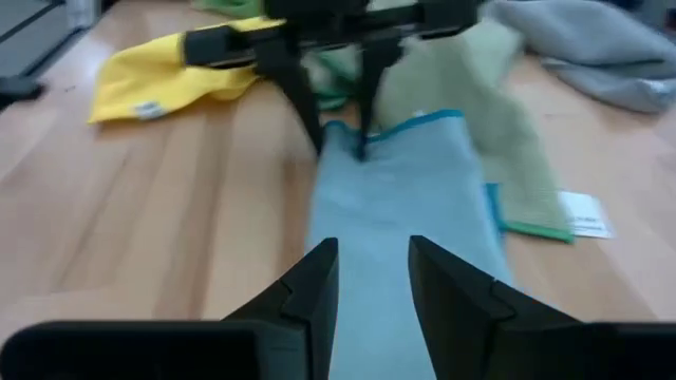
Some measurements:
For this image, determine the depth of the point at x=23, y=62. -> 331 millimeters
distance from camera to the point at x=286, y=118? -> 291 millimeters
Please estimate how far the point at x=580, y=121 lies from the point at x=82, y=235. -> 404 millimeters
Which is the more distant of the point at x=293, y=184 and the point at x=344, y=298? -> the point at x=293, y=184
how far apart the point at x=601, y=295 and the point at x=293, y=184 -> 195 millimeters
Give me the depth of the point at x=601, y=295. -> 190 millimeters
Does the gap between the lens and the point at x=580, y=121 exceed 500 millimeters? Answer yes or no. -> no
